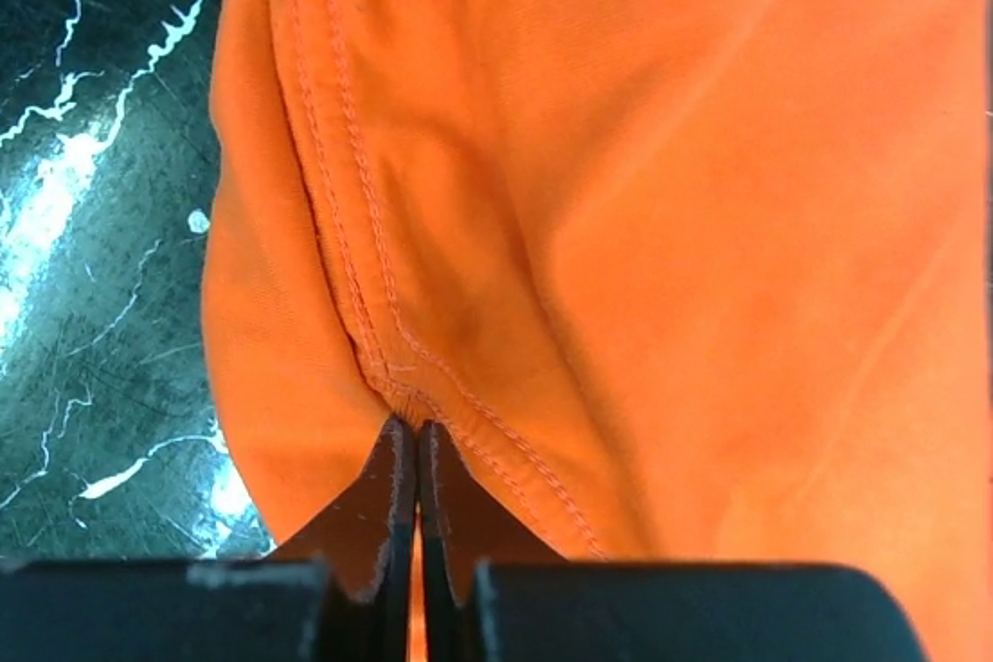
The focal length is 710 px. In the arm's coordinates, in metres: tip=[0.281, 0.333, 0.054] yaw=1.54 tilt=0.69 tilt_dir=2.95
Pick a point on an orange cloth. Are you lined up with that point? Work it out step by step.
Orange cloth: at (603, 191)
Going straight down, the gripper lands at: (397, 389)
Error right in the picture ~ 0.035 m
Error up in the picture ~ 0.051 m
Picture right, in the arm's axes = (cos(yaw), sin(yaw)) = (cos(1.54), sin(1.54)) = (0.031, 1.000)
Picture up, in the arm's axes = (-sin(yaw), cos(yaw)) = (-1.000, 0.031)
Move = error right * picture right + error up * picture up = 0.035 * (0.031, 1.000) + 0.051 * (-1.000, 0.031) = (-0.050, 0.037) m
Goal = tip + move = (0.281, 0.333) + (-0.050, 0.037) = (0.231, 0.370) m
Length of the move = sqrt((-0.050)**2 + 0.037**2) = 0.062 m
Lined up (within 0.02 m)? 0.062 >= 0.02, so no
